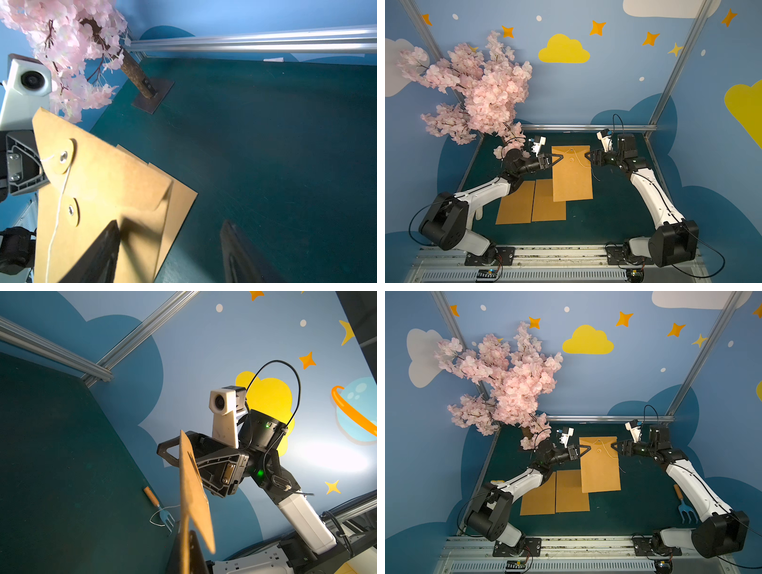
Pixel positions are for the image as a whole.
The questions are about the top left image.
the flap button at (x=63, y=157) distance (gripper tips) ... 9.4 cm
